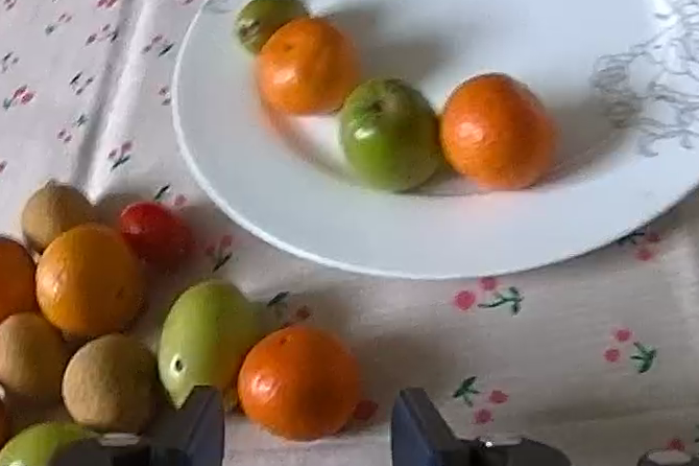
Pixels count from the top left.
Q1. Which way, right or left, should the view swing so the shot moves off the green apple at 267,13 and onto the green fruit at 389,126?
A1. Right.

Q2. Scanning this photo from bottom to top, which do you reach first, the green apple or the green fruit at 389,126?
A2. The green fruit.

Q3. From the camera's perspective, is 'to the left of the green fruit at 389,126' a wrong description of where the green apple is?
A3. No.

